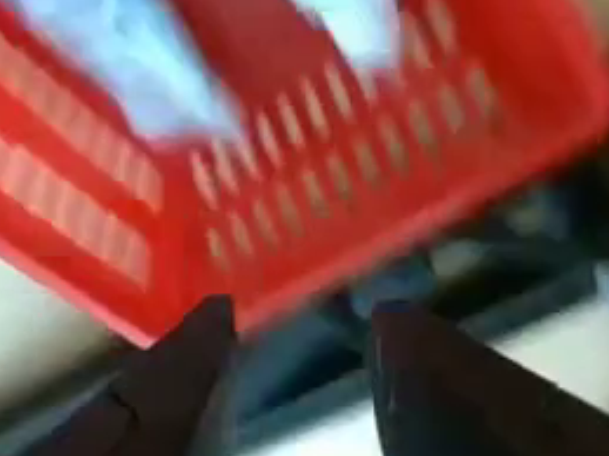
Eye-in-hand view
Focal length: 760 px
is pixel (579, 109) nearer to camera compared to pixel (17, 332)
yes
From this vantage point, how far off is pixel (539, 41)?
14.7 centimetres
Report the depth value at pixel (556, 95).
15.5 centimetres
